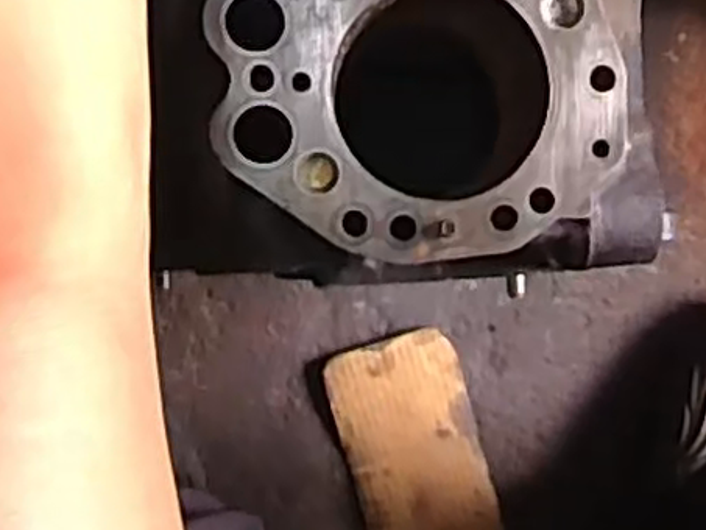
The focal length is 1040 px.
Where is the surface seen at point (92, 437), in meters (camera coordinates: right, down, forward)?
(-0.056, 0.037, 0.231)

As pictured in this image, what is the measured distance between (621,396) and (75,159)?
60.9cm

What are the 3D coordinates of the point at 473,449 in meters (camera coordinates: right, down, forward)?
(0.090, 0.138, 0.774)

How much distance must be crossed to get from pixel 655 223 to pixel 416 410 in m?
0.34

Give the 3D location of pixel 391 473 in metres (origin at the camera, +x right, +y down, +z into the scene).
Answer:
(0.030, 0.155, 0.775)

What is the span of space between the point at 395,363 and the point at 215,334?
0.13m

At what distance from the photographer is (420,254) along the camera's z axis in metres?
0.47

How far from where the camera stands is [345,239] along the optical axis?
18.20 inches

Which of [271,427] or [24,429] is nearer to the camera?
[24,429]

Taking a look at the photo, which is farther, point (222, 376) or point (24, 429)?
point (222, 376)

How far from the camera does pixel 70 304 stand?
9.39 inches

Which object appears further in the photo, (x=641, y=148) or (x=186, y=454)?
(x=186, y=454)

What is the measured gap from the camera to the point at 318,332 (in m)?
0.78

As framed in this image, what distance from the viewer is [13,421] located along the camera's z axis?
8.77 inches

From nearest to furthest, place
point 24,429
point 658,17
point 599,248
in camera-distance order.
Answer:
point 24,429
point 599,248
point 658,17

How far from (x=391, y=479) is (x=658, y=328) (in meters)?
0.23

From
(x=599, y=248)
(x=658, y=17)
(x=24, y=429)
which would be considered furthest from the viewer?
(x=658, y=17)

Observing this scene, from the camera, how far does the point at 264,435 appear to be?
78.3 cm

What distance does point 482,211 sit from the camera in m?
0.46

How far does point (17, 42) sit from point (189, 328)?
0.55m

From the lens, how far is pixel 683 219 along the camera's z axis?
770 millimetres

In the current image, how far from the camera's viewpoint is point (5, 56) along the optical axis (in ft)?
0.77

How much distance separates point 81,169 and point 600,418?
60.7 centimetres
